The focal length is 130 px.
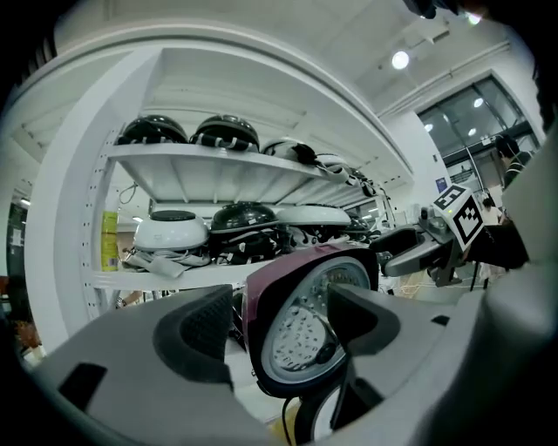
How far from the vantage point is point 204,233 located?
0.444 metres

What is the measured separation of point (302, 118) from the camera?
1.327 meters

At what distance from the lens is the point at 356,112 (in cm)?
115.1

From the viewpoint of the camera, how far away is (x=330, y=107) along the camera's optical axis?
0.986 metres

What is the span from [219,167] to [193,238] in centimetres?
32.6

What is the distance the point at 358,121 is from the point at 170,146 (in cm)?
170.1

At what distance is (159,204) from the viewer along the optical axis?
720 millimetres

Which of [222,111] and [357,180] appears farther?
[222,111]

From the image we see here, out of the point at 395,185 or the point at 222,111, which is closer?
the point at 222,111

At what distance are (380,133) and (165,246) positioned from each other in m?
2.729

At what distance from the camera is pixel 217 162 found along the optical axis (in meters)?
0.481

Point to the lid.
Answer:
(305, 318)

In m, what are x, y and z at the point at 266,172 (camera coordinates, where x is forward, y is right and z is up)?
(0.634, -0.074, 0.242)

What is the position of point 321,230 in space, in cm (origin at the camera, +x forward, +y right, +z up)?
(57.5, 18.0, -4.2)

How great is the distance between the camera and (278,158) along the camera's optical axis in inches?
21.32

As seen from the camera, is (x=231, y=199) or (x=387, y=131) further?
(x=387, y=131)

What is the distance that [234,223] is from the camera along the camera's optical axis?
432 millimetres

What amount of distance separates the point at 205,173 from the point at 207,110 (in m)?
1.125
